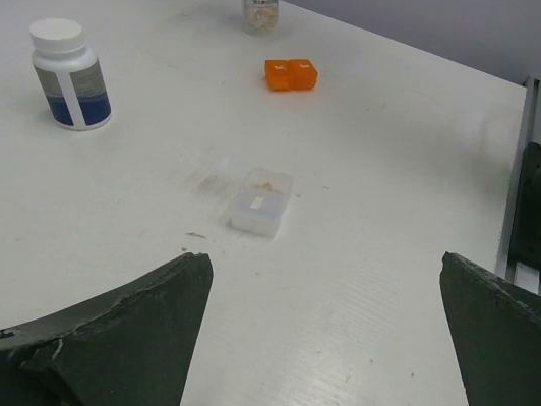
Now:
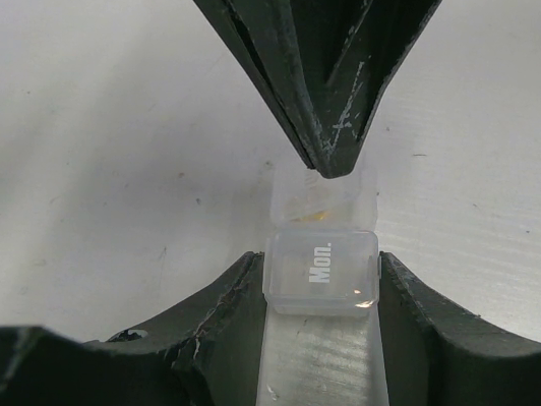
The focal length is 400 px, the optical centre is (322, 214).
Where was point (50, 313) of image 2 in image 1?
[135, 197]
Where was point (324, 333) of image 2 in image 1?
[252, 237]
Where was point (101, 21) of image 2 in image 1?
[196, 93]
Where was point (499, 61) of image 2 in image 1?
[384, 162]
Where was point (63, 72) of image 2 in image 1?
[170, 109]
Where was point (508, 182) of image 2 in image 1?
[363, 209]
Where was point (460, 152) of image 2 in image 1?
[345, 192]
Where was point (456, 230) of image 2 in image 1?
[328, 219]
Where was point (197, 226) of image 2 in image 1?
[211, 185]
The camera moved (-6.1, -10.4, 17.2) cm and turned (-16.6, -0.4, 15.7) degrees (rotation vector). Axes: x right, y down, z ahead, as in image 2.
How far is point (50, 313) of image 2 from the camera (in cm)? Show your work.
In image 1: (135, 197)
Lens distortion: small
Corrected for the turn = (135, 197) rotated by (16.6, 0.4, -15.7) degrees = (118, 132)
Shift in y = 132 - 313 = -181 px
Pixels from centre = 132 - 214 = -82 px
Depth = (focal length * move down - pixels from centre * move ahead) / shift = (400 * (-10.4) - (-82) * 17.2) / (-181) = (-4160 - (-1410.4)) / (-181) = -2749.6 / (-181) = 15.2 cm
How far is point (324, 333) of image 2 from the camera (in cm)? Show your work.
In image 1: (252, 237)
Lens distortion: small
Corrected for the turn = (252, 237) rotated by (16.6, 0.4, -15.7) degrees = (247, 139)
Shift in y = 139 - 333 = -194 px
Pixels from centre = 139 - 214 = -75 px
Depth = (focal length * move down - pixels from centre * move ahead) / shift = (400 * (-10.4) - (-75) * 17.2) / (-194) = (-4160 - (-1290)) / (-194) = -2870 / (-194) = 14.8 cm
